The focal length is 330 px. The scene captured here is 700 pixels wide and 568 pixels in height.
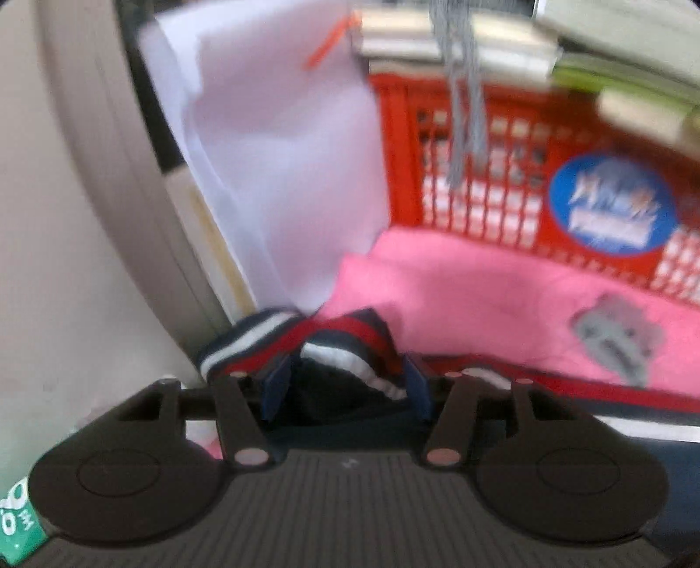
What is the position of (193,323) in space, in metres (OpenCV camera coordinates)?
(-0.085, 0.022, 0.162)

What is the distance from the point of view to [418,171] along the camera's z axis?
0.24 metres

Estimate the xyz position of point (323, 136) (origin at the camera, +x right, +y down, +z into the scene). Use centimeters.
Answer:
(-1.7, -9.6, 19.9)

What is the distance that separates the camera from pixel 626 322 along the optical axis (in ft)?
0.46

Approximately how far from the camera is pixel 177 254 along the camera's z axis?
0.15 m

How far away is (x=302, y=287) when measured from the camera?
21.2 cm

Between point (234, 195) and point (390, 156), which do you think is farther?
point (390, 156)

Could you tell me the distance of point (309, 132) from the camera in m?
0.19

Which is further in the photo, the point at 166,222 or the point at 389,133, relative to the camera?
the point at 389,133

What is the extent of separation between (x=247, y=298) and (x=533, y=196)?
0.21 m

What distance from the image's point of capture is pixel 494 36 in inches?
5.08

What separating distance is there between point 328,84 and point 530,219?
171 mm

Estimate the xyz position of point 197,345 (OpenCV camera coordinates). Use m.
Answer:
(-0.084, 0.034, 0.165)

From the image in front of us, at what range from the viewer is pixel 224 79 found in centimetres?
13.0

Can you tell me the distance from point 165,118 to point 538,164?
8.92 inches

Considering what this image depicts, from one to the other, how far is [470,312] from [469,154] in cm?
11.6

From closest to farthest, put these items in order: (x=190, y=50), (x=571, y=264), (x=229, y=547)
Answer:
(x=229, y=547), (x=190, y=50), (x=571, y=264)

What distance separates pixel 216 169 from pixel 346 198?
10.6 centimetres

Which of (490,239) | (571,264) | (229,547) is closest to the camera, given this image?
(229,547)

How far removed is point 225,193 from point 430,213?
16.1 centimetres

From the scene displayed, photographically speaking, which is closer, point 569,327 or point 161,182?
point 161,182

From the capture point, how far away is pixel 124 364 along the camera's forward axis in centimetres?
12.4

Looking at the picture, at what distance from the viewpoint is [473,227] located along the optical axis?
0.24 meters
